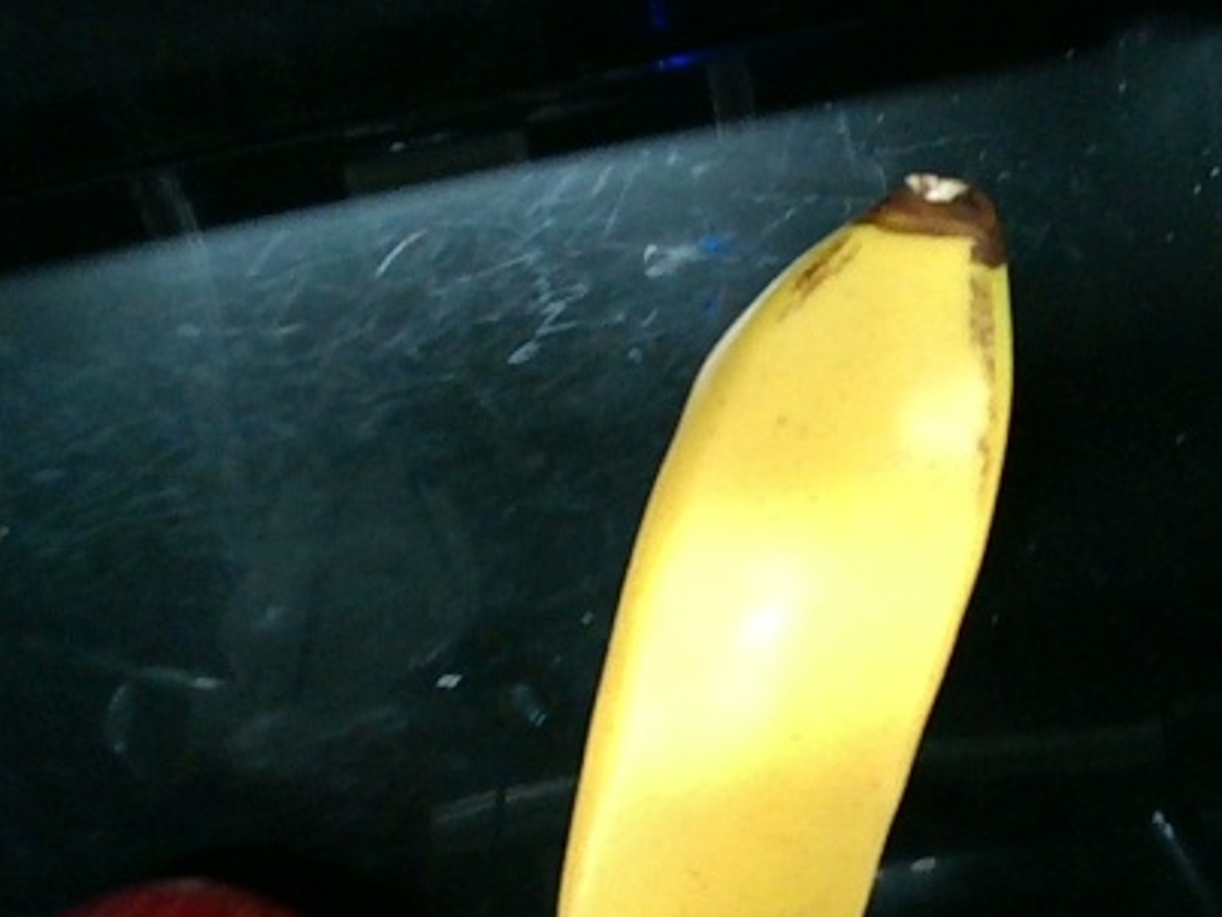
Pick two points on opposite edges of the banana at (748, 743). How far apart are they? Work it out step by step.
Real size ≈ 3.3 cm
Edges: (598, 704), (902, 784)
Apparent size = √((902 − 598)² + (784 − 704)²) = 314 px
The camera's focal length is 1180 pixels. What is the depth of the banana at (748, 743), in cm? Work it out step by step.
Distance = focal length × real size ÷ apparent size = 1180 × 3.3 ÷ 314 = 12.4 cm
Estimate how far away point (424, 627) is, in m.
0.229
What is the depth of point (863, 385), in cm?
11.5
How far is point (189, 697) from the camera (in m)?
0.232
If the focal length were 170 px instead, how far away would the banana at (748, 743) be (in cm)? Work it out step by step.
Distance = focal length × real size ÷ apparent size = 170 × 3.3 ÷ 314 = 1.8 cm
